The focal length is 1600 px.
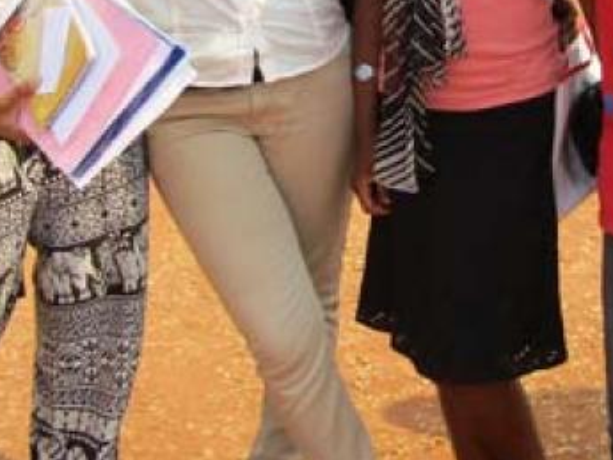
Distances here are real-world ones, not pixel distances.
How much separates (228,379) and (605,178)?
2090 millimetres

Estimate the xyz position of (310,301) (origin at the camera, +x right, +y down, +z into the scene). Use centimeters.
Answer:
(1, 14, 325)

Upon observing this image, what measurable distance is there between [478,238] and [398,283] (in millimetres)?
241

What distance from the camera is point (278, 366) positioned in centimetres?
325

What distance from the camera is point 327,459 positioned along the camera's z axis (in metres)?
3.35

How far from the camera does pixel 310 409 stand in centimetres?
330

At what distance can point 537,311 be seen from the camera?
309cm

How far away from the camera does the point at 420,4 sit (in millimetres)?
2928

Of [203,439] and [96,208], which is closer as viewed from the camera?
[96,208]

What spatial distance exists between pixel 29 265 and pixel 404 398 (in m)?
2.25

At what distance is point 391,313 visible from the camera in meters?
3.26

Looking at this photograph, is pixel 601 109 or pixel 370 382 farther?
pixel 370 382

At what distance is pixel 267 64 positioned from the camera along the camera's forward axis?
10.2ft

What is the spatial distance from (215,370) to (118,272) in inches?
60.7

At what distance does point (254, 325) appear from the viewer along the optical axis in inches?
127

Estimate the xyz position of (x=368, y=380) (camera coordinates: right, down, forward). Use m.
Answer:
(0.18, 0.44, 4.70)

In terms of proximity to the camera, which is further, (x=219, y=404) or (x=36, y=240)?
(x=219, y=404)

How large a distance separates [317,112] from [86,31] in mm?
505

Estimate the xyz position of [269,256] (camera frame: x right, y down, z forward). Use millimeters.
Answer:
(-70, 51, 3207)

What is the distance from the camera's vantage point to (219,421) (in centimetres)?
447

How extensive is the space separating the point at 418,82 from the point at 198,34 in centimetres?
44
